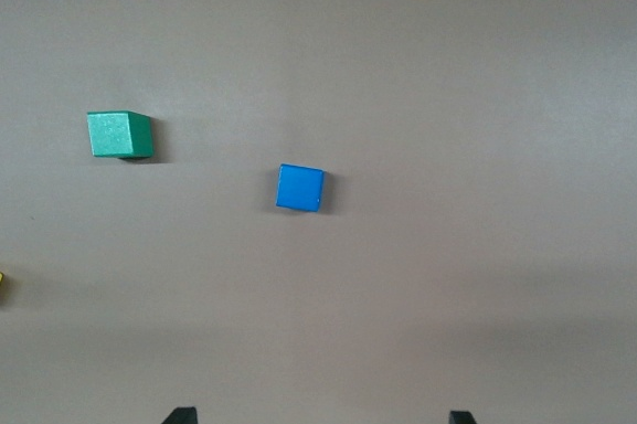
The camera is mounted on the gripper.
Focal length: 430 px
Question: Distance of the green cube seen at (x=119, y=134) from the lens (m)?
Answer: About 0.489 metres

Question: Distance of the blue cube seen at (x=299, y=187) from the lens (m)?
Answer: About 0.498 metres

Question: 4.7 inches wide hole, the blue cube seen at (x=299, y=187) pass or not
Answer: Yes

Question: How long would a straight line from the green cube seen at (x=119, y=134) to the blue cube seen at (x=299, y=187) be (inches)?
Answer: About 8.5 inches

